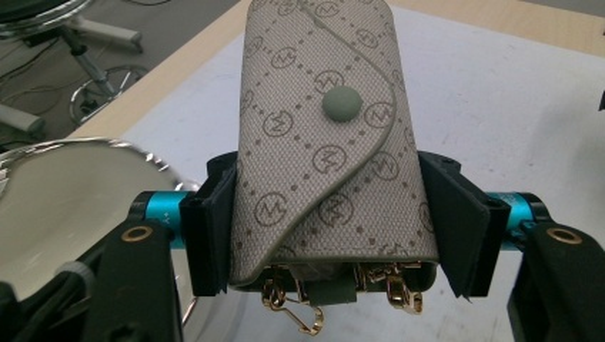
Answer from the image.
> Which is closer to the camera if you compare the spot at pixel (x=214, y=26) and the spot at pixel (x=69, y=107)?
The spot at pixel (x=214, y=26)
> What's the depth to the spot at pixel (x=112, y=312)? Answer in m.
Roughly 0.047 m
> Tell me how far into the scene the grey patterned key pouch at (x=324, y=136) sits, measured from the camera. Answer in m. (Use not visible if it's out of view.)
Roughly 0.077 m
> The round shiny bowl at (x=63, y=207) — depth? Answer in m. (Use not visible if it's out of view.)
Roughly 0.180 m
